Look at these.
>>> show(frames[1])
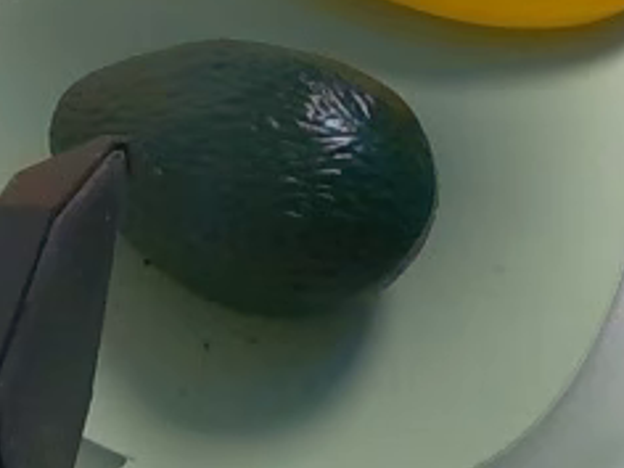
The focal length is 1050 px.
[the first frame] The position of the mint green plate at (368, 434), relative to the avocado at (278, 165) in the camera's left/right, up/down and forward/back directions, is 1.9 cm right, 6.2 cm down and 2.8 cm forward.
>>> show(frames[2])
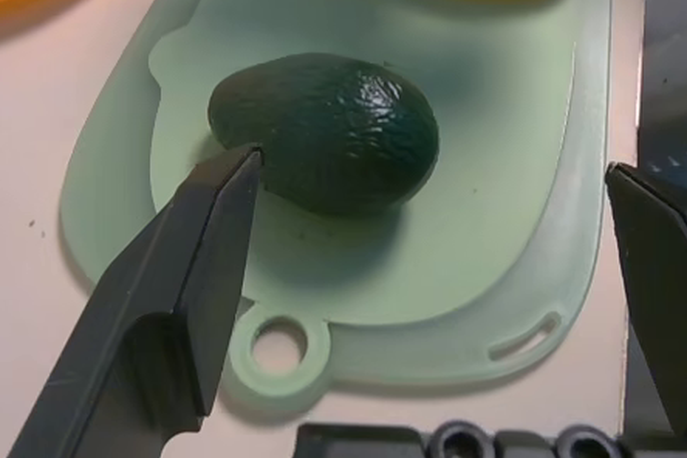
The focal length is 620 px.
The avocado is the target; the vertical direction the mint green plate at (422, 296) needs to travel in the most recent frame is up.
